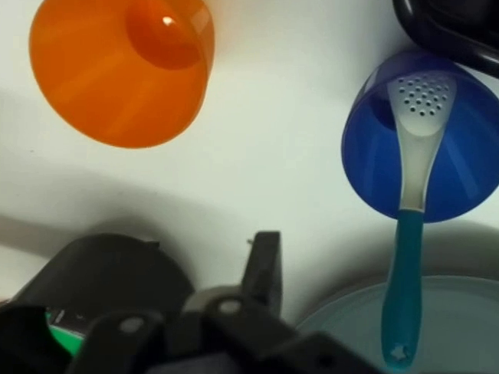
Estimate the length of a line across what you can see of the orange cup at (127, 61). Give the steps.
Actual size ≈ 8.0 cm
Endpoints: (31, 61), (211, 61)
Size in pixels = 211 - 31 = 180 px
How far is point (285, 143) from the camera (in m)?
0.345
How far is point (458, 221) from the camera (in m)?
0.364
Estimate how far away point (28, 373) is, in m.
0.371
